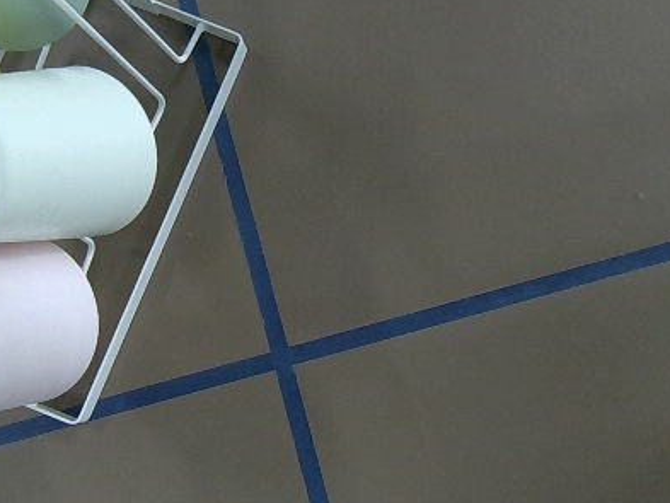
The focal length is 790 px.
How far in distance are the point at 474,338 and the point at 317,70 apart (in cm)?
17.0

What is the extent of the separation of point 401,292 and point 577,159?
118 millimetres

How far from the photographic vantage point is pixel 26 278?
1.024ft

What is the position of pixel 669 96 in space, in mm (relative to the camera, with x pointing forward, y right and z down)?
(430, 180, -83)

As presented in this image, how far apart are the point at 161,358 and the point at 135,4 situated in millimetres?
200

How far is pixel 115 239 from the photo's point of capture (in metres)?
0.436

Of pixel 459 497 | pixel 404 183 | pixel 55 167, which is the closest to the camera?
pixel 55 167

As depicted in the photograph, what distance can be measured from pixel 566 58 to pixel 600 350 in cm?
15.9

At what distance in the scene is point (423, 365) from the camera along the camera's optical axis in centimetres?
41.7

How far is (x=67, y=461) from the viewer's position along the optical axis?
0.421 m

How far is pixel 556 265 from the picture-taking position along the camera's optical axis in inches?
16.57

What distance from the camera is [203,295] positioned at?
1.411 ft

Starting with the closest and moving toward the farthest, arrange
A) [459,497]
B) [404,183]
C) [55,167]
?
[55,167]
[459,497]
[404,183]

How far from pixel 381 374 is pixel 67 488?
0.178 meters

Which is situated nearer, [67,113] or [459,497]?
[67,113]

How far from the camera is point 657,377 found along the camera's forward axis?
409mm

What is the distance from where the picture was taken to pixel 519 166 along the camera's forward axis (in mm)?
430

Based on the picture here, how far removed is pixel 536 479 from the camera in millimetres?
405

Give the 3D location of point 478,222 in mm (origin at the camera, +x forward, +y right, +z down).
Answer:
(427, 77, -15)

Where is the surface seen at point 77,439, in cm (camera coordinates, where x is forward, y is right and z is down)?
(42.2, -13.8, 10.1)

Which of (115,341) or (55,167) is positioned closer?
(55,167)

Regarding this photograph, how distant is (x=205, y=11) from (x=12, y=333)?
0.233m
